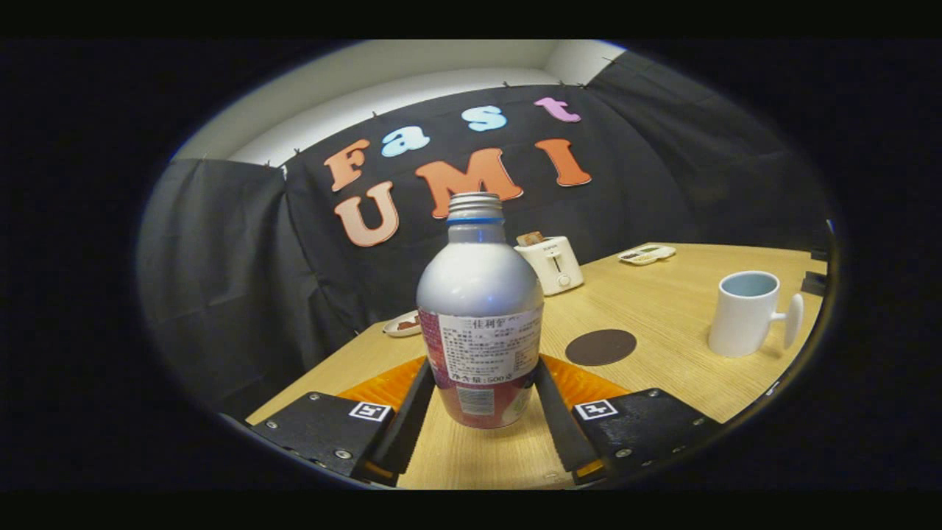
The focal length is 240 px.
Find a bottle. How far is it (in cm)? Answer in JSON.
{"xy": [479, 295], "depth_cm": 10.0}
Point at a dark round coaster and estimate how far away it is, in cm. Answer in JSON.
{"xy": [597, 347], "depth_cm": 27.2}
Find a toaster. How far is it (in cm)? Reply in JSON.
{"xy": [550, 258], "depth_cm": 51.7}
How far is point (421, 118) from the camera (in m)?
0.69
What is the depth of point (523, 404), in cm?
12.7
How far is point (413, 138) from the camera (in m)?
0.71
